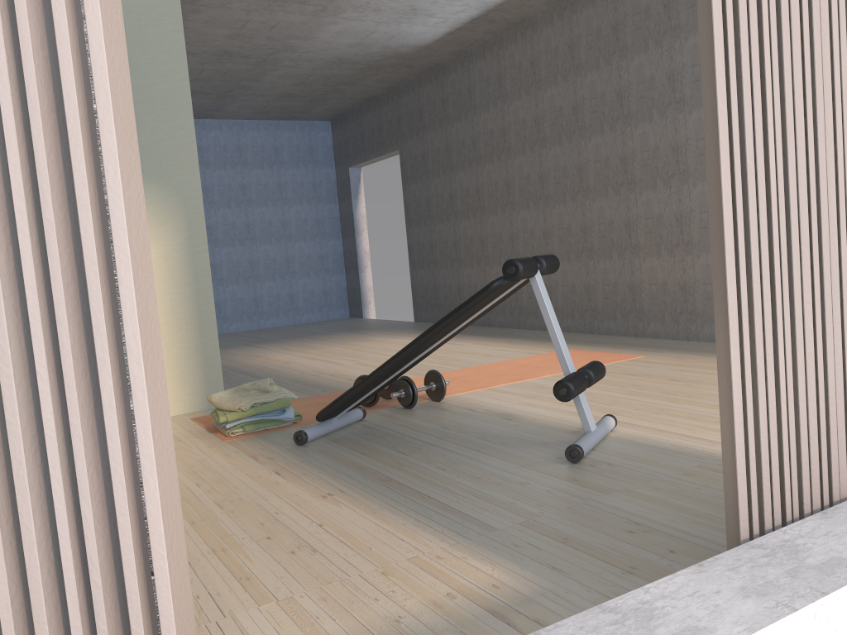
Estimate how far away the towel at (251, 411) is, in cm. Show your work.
Edge pixels: (211, 415), (290, 403)
Actual size ≈ 40.9 cm
Size in pixels = sqrt((290 - 211)^2 + (415 - 403)^2) = 80 px
Focal length ≈ 730 px
Depth = focal length * actual size / size in pixels = 730 * 40.9 / 80 = 373.2 cm
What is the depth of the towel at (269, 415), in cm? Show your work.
Edge pixels: (218, 426), (292, 408)
Actual size ≈ 38.8 cm
Size in pixels = sqrt((292 - 218)^2 + (426 - 408)^2) = 76 px
Depth = focal length * actual size / size in pixels = 730 * 38.8 / 76 = 372.7 cm
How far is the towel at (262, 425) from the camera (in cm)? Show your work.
Edge pixels: (222, 433), (301, 417)
Actual size ≈ 41.5 cm
Size in pixels = sqrt((301 - 222)^2 + (433 - 417)^2) = 81 px
Depth = focal length * actual size / size in pixels = 730 * 41.5 / 81 = 374.0 cm
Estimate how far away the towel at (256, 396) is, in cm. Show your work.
Edge pixels: (207, 398), (295, 395)
Actual size ≈ 44.7 cm
Size in pixels = sqrt((295 - 207)^2 + (398 - 395)^2) = 88 px
Depth = focal length * actual size / size in pixels = 730 * 44.7 / 88 = 370.8 cm
